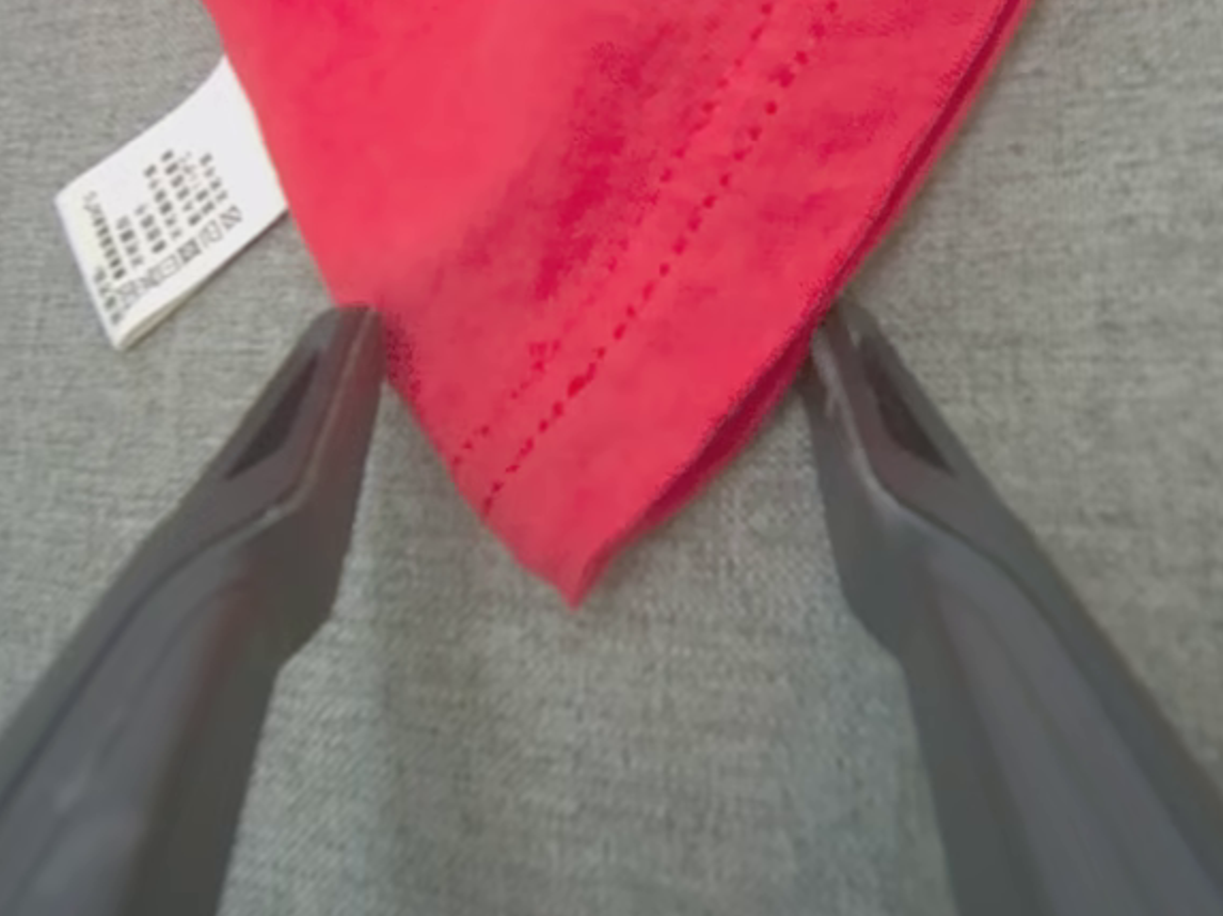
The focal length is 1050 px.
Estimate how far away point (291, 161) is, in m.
0.125
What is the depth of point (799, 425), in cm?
10.0
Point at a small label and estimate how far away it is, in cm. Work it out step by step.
Position in the image: (173, 201)
Edges: (84, 278), (259, 135)
Apparent span = √((259 - 84)² + (278 - 135)²) = 226 px
Actual span ≈ 3.0 cm
Distance from the camera = focal length · actual span / apparent span = 1050 · 3.0 / 226 = 13.9 cm
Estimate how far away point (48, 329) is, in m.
0.133
